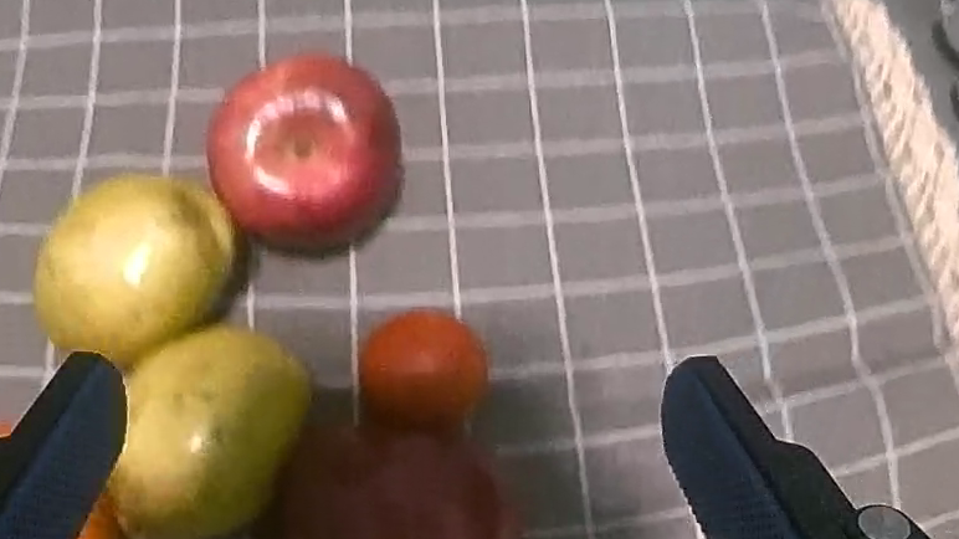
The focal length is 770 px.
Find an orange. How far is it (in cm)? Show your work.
Location: (425, 366)
Opposite edges: (359, 364), (487, 376)
Span in the image = √((487 − 359)² + (376 − 364)²) = 129 px
True span ≈ 4.3 cm
Depth = focal length × true span / span in the image = 770 × 4.3 / 129 = 25.7 cm
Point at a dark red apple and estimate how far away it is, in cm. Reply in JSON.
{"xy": [404, 529], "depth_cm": 20.0}
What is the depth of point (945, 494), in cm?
22.1
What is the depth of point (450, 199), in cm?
32.5
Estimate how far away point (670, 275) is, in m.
0.303
